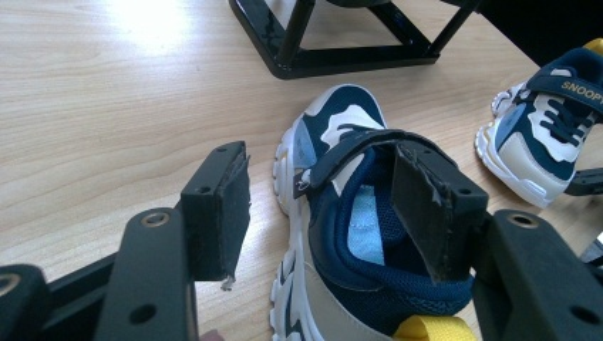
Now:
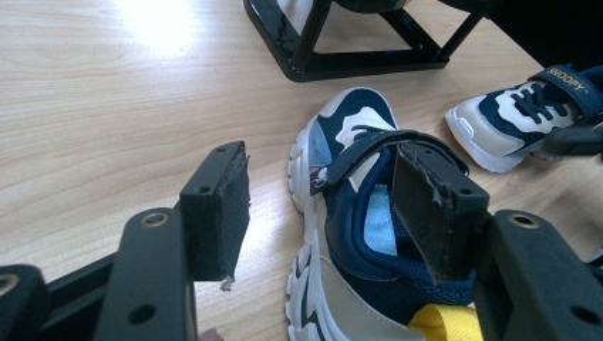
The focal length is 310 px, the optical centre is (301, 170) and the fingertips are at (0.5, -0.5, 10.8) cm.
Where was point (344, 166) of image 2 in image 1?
[328, 168]
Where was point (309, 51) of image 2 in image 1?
[295, 48]
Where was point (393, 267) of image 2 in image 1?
[376, 277]
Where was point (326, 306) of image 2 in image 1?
[310, 315]
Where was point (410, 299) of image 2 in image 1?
[394, 310]
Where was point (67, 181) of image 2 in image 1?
[37, 187]
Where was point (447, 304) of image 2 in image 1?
[432, 316]
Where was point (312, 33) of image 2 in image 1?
[297, 29]
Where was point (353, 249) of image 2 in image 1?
[336, 256]
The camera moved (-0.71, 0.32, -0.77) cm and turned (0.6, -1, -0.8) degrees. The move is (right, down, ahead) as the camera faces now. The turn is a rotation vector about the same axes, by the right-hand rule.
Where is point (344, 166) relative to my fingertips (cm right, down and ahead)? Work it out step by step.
Same point in image 1: (328, 168)
Lens distortion: small
Corrected for the turn = (328, 168) rotated by (-0.6, 1, 0.8) degrees = (333, 172)
Disparity in x = 333 - 344 = -11 px
Pixels from centre = 333 - 301 = 32 px
Depth = (focal length * move right - pixels from centre * move ahead) / disparity = (310 * (-0.71) - 32 * (-0.77)) / (-11) = (-220.1 - (-24.64)) / (-11) = -195.46 / (-11) = 17.8 cm
Right of the camera = (x - centre x) * depth / focal length = (344 - 301) * 17.8 / 310 = 2.5 cm
Down from the camera = (y - centre y) * depth / focal length = (166 - 170) * 17.8 / 310 = -0.2 cm
From the fingertips = (right, down, depth) - fingertips = (2.5, -0.2, 17.8) - (0.5, -0.5, 10.8) = (2.0, 0.3, 7.0) cm
Would the fingertips close on that exact spot? no
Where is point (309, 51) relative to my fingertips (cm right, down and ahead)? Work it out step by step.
Same point in image 1: (295, 48)
Lens distortion: small
Corrected for the turn = (295, 48) rotated by (-0.6, 1, 0.8) degrees = (302, 52)
Disparity in x = 302 - 309 = -7 px, too small to triangulate
Depth ~ 29.8 cm
Right of the camera = (x - centre x) * depth / focal length = (309 - 301) * 29.8 / 310 = 0.8 cm
Down from the camera = (y - centre y) * depth / focal length = (51 - 170) * 29.8 / 310 = -11.4 cm
From the fingertips = (right, down, depth) - fingertips = (0.8, -11.4, 29.8) - (0.5, -0.5, 10.8) = (0.3, -10.9, 19.0) cm
Would the fingertips close on that exact spot? no
